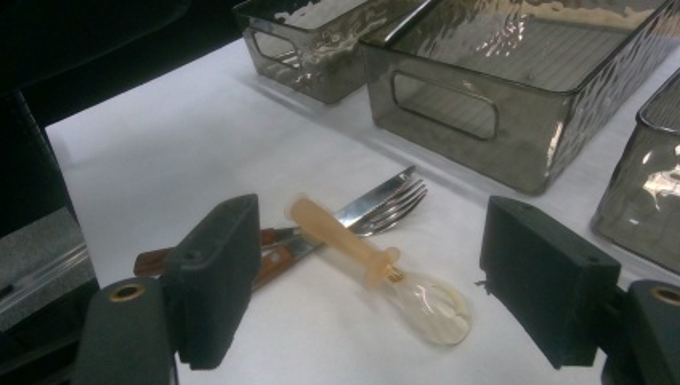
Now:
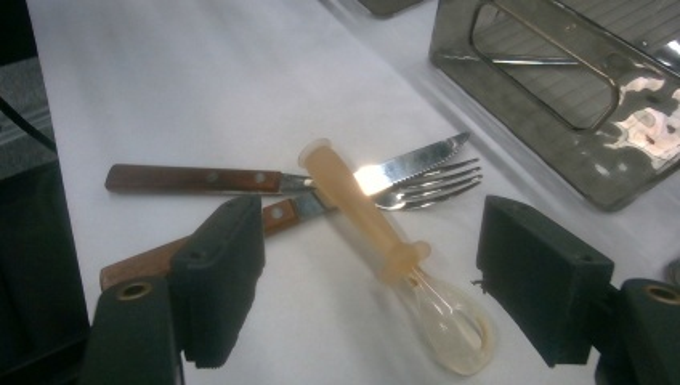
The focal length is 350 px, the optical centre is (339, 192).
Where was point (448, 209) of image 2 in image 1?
[410, 224]
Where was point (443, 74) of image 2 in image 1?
[387, 132]
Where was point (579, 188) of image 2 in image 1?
[508, 183]
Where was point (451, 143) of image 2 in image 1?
[400, 176]
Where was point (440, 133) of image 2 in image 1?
[393, 172]
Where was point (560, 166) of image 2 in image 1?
[488, 171]
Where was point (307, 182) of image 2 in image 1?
[295, 231]
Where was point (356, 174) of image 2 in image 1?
[334, 215]
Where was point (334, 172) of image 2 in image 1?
[315, 216]
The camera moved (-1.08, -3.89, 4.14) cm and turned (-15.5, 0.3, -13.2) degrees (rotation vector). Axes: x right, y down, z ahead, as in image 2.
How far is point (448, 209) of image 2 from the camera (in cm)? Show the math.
Match in image 1: (410, 224)
Lens distortion: small
Without the rotation = (410, 224) rotated by (15.5, -0.3, 13.2) degrees = (410, 145)
Parallax in y = 145 - 209 = -64 px
Pixels from centre = 145 - 192 = -47 px
Depth = (focal length × move down - pixels from centre × move ahead) / parallax = (350 × (-3.89) - (-47) × 4.14) / (-64) = (-1361.5 - (-194.58)) / (-64) = -1166.92 / (-64) = 18.2 cm
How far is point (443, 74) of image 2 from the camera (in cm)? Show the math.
Match in image 1: (387, 132)
Lens distortion: small
Without the rotation = (387, 132) rotated by (15.5, -0.3, 13.2) degrees = (414, 42)
Parallax in y = 42 - 74 = -32 px
Pixels from centre = 42 - 192 = -150 px
Depth = (focal length × move down - pixels from centre × move ahead) / parallax = (350 × (-3.89) - (-150) × 4.14) / (-32) = (-1361.5 - (-621)) / (-32) = -740.5 / (-32) = 23.1 cm
